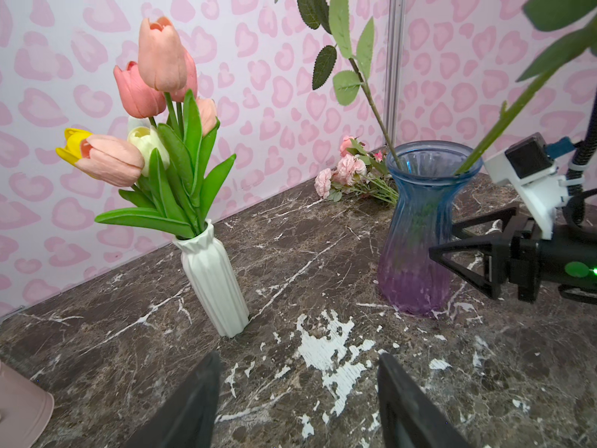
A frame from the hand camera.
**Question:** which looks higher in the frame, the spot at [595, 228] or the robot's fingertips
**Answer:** The spot at [595, 228] is higher in the frame.

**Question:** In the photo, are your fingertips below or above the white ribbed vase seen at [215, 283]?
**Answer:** In the photo, the fingertips are below the white ribbed vase seen at [215, 283].

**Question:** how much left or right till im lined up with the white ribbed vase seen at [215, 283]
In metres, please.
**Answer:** To be in line with the white ribbed vase seen at [215, 283], the fingertips should slide 0.108 metres left.

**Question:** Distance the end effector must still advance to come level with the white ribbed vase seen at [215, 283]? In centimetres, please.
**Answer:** Looking down the gripper's axis, the fingertips are behind the white ribbed vase seen at [215, 283] by 20.0 centimetres.

